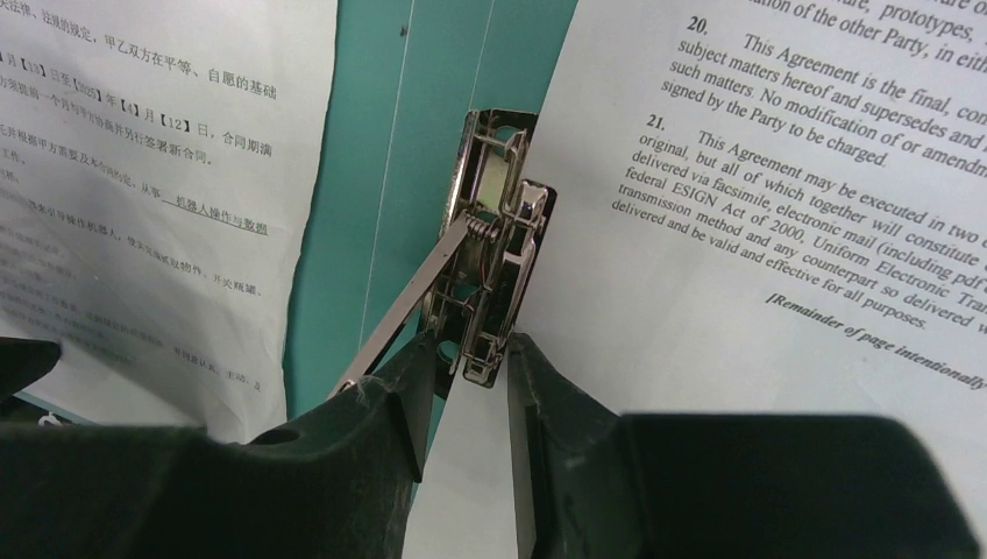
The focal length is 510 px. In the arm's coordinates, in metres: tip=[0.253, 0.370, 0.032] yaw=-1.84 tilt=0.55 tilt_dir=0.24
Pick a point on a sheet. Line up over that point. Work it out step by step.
Sheet: at (165, 93)
Going straight down, the gripper lands at: (471, 338)
Offset right in the image ≈ -0.099 m
Offset up in the image ≈ 0.069 m
Image right, in the arm's axes = (cos(yaw), sin(yaw)) = (cos(-1.84), sin(-1.84)) = (-0.266, -0.964)
Image up, in the arm's axes = (-sin(yaw), cos(yaw)) = (0.964, -0.266)
Move = offset right × image right + offset up × image up = -0.099 × (-0.266, -0.964) + 0.069 × (0.964, -0.266) = (0.093, 0.077) m
New position = tip + move = (0.253, 0.370) + (0.093, 0.077) = (0.346, 0.447) m
Length of the move = √(0.093² + 0.077²) = 0.121 m
Lined up already (within 0.02 m)? 0.121 ≥ 0.02, so no
